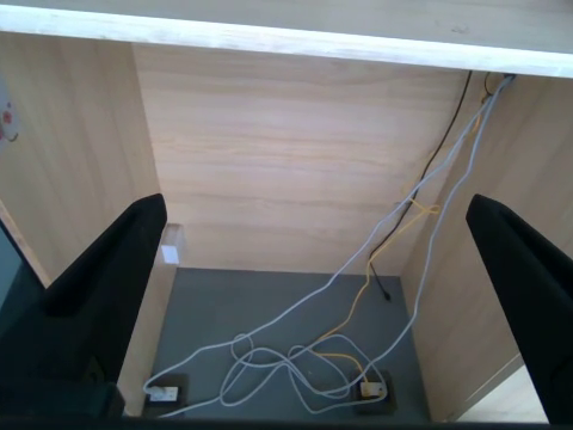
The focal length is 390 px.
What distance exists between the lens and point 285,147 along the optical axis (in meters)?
0.994

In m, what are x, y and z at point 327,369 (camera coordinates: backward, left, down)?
(-1.156, -0.123, 0.459)

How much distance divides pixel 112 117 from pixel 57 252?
276 millimetres

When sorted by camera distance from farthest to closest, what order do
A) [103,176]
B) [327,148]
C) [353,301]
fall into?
[353,301] > [327,148] > [103,176]

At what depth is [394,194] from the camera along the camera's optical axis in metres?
1.109

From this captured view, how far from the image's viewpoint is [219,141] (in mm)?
976

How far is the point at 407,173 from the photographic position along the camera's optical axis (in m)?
1.059

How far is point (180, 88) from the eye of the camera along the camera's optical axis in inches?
34.49

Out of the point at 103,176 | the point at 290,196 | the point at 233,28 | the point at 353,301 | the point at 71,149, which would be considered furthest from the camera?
the point at 353,301

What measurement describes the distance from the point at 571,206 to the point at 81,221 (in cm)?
81.4

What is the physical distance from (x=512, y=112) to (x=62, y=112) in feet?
2.712

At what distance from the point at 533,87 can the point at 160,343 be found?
3.753 feet

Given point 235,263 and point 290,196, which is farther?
point 235,263

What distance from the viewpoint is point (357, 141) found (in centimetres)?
98.1

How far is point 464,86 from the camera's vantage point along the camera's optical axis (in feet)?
2.876

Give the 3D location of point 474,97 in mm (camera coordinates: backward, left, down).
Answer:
(-884, -425, -265)

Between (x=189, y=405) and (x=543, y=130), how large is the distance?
107.0 cm

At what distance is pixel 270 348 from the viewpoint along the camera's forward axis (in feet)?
3.891

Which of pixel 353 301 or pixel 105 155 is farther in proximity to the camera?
pixel 353 301

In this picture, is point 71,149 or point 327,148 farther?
point 327,148

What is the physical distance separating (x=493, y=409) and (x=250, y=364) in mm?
641

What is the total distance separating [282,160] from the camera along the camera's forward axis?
1021 mm

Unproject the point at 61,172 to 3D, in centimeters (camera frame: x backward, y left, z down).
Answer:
(-56.4, 32.1, -6.0)
